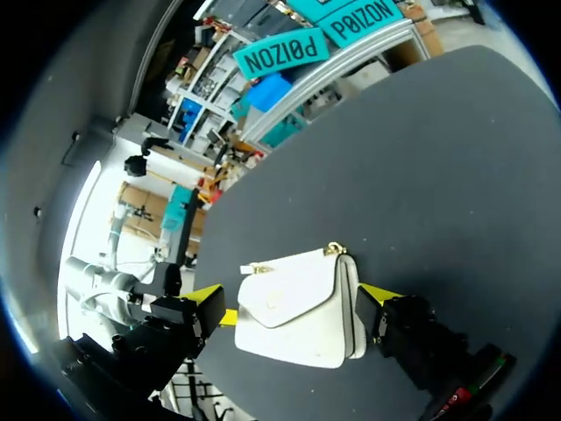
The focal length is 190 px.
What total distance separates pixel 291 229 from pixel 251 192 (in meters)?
0.236

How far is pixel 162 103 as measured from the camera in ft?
8.051

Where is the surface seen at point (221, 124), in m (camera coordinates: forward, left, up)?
(2.696, 1.165, 1.570)

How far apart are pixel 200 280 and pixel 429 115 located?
0.803 meters

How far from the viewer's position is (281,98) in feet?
2.203

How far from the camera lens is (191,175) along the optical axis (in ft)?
10.555

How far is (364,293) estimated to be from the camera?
0.322 feet

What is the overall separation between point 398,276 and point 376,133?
22.4 centimetres

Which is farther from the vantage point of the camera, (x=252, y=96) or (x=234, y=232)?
(x=252, y=96)

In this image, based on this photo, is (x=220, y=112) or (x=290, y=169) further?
(x=220, y=112)

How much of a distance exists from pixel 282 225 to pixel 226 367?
0.400 m

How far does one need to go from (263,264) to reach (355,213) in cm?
20.4

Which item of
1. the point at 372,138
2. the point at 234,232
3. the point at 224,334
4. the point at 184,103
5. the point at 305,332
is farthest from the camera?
the point at 184,103

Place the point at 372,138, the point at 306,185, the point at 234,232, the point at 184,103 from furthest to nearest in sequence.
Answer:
the point at 184,103
the point at 234,232
the point at 306,185
the point at 372,138

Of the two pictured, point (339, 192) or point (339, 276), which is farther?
point (339, 192)

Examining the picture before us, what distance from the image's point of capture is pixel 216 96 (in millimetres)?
2160

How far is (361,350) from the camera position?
0.539ft

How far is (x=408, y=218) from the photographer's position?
0.624 ft

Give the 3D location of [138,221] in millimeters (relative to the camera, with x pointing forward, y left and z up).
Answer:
(2294, 2476, -52)

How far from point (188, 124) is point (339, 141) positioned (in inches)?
130.83

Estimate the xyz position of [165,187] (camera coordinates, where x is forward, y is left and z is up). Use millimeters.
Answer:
(2682, 2186, 541)

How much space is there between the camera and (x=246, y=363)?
0.299m

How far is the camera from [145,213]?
1.204 meters
